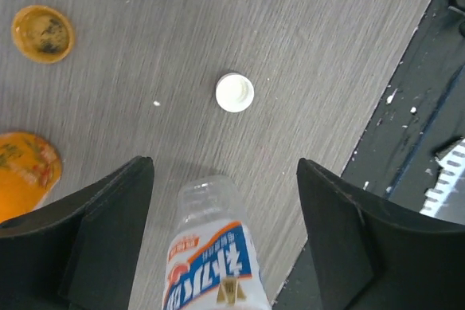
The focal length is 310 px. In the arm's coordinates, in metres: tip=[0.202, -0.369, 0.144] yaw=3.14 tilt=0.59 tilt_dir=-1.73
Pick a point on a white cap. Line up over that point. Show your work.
White cap: pixel (235, 88)
Where the gripper would land: (211, 102)
Gap right in the image ≈ 0.019 m
Gap up in the image ≈ 0.014 m
Image right, in the arm's axes = (cos(yaw), sin(yaw)) = (cos(3.14), sin(3.14)) = (-1.000, 0.002)
Image up, in the arm's axes = (-sin(yaw), cos(yaw)) = (-0.002, -1.000)
Move = gap right · image right + gap up · image up = 0.019 · (-1.000, 0.002) + 0.014 · (-0.002, -1.000) = (-0.019, -0.014) m
Target = tip + move = (0.202, -0.369) + (-0.019, -0.014) = (0.183, -0.383) m
Distance to move = √((-0.019)² + (-0.014)²) = 0.024 m
Lined up before the move (within 0.02 m)? 0.024 ≥ 0.02, so no
